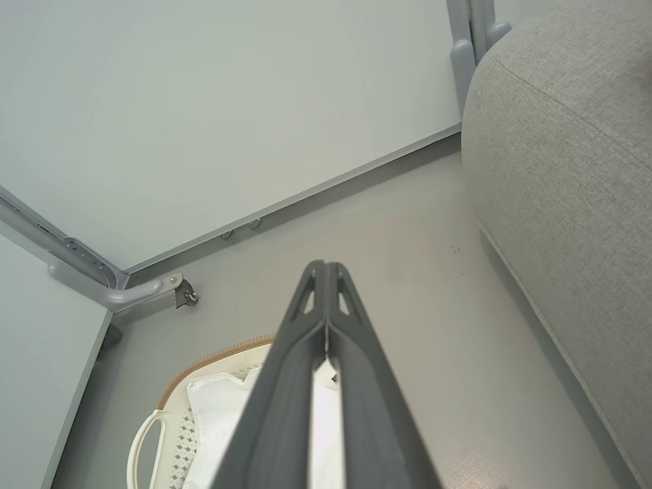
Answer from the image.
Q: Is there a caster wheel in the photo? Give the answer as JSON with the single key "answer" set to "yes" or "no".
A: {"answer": "yes"}
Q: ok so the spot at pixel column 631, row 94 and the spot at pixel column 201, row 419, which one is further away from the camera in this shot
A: The spot at pixel column 201, row 419.
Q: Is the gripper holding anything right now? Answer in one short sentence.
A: No, its fingers look closed with nothing visibly held between them.
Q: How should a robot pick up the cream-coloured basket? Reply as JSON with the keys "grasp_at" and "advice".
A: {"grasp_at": "the handle or the rim", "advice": "Lift slowly and keep it level so the contents don't spill out."}
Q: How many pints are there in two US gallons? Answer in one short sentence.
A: There are 16 US pints in two US gallons.
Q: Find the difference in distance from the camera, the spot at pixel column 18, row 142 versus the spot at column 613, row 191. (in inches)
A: ~15.6 inches.
